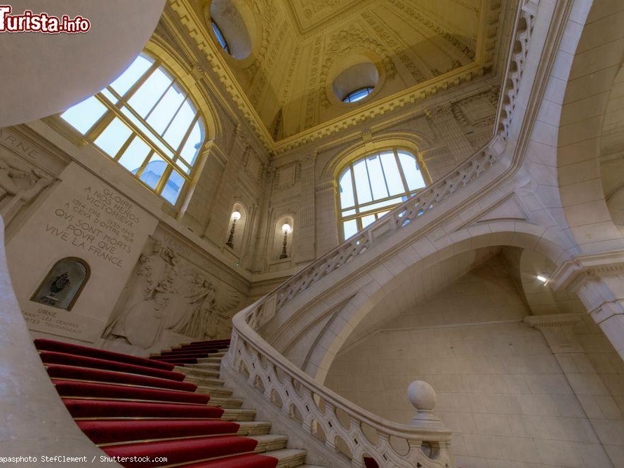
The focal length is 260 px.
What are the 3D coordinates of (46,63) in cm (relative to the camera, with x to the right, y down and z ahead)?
(-228, -146, 210)

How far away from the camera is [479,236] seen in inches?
172

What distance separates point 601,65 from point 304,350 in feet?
16.5

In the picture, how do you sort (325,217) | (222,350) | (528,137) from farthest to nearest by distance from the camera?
(325,217) → (222,350) → (528,137)

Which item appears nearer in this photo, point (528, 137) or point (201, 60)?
point (528, 137)

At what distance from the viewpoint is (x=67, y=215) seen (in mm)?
4552

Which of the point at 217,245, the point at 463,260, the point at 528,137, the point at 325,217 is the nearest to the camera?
the point at 528,137

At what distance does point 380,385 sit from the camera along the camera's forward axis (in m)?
5.84

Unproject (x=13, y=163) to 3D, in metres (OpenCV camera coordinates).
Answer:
(-5.05, -1.19, 4.10)

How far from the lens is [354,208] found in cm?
961

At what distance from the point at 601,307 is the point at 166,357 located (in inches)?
251

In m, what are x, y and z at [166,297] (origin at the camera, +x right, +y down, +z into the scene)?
(-3.39, 1.47, 5.82)

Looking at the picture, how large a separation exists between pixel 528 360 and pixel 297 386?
5021 millimetres

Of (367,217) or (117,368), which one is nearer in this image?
(117,368)

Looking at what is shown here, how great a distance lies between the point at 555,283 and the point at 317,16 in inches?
566

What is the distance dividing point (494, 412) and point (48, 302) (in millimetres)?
8095

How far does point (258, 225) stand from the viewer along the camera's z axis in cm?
1026

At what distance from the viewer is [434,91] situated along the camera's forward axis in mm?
10381

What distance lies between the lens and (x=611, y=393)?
4767 mm

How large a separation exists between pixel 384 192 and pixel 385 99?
4320 mm

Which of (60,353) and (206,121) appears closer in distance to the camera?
(60,353)

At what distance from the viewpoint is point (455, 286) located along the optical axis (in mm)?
6490

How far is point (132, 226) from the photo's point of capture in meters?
5.52
